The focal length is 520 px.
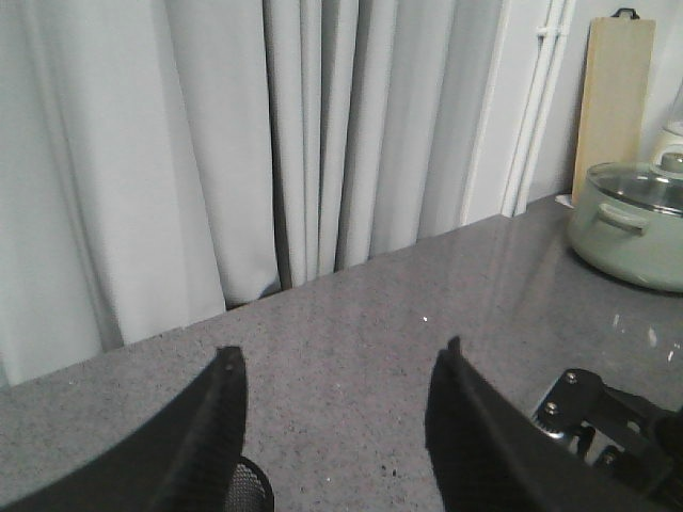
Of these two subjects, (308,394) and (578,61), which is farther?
(578,61)

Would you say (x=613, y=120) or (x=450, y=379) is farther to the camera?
(x=613, y=120)

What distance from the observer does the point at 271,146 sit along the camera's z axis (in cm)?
65.6

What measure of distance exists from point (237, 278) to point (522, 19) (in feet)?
2.001

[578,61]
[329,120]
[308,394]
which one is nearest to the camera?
[308,394]

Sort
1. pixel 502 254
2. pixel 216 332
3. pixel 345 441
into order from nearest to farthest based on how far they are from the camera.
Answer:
pixel 345 441 < pixel 216 332 < pixel 502 254

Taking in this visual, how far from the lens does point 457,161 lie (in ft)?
2.988

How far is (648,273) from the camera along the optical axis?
78.6cm

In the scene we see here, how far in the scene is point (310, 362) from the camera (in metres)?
0.604

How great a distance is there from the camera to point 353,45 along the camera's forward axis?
2.199 ft

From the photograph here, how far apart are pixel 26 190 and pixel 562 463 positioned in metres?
0.513

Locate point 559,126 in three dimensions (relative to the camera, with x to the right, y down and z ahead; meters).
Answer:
(0.436, -0.217, 1.062)

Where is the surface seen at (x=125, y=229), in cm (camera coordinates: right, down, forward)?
(-22.4, -0.5, 54.7)

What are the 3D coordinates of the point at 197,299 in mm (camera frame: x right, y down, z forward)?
(-175, 78, 639)

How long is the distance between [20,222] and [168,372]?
0.211m

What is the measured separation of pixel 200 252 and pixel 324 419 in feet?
0.774

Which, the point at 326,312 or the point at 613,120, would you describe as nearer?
the point at 326,312

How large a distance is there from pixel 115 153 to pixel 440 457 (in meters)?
0.484

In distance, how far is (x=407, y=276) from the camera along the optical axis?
31.35 inches

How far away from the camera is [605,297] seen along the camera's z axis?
77.9 cm

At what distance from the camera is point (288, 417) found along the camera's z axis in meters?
0.528

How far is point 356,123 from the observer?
729 mm

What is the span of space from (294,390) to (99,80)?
0.357 metres
